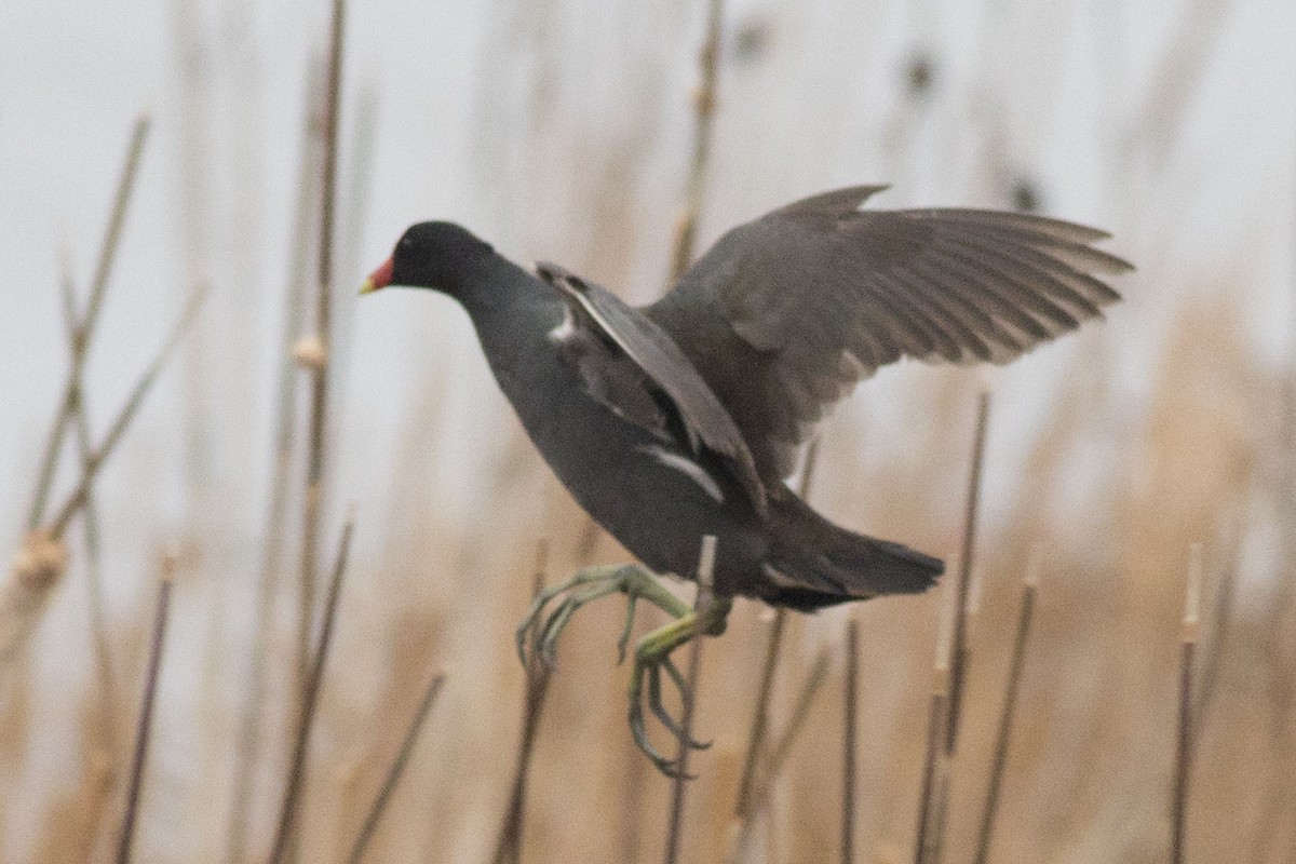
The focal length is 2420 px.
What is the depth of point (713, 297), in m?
1.069
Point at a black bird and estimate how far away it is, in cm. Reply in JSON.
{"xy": [745, 383], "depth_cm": 105.7}
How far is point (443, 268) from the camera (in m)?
0.981
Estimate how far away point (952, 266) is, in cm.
109.8
